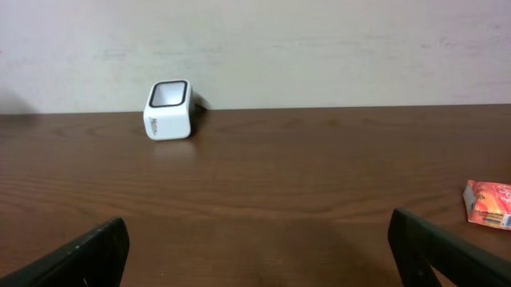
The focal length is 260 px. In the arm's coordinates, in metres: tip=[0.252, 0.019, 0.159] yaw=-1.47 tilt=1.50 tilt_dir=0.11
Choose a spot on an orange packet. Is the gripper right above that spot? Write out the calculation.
Orange packet: at (488, 204)
Where the gripper would land: below the picture
Gap right in the picture ≈ 0.248 m
Gap up in the picture ≈ 0.153 m
Picture right, in the arm's axes = (cos(yaw), sin(yaw)) = (cos(-1.47), sin(-1.47)) = (0.101, -0.995)
Picture up, in the arm's axes = (-sin(yaw), cos(yaw)) = (0.995, 0.101)
Move = gap right × picture right + gap up × picture up = 0.248 × (0.101, -0.995) + 0.153 × (0.995, 0.101) = (0.177, -0.231) m
Goal = tip + move = (0.252, 0.019) + (0.177, -0.231) = (0.429, -0.212) m
Distance to move = √(0.177² + (-0.231)²) = 0.291 m
Lined up (within 0.02 m)? 0.291 ≥ 0.02, so no
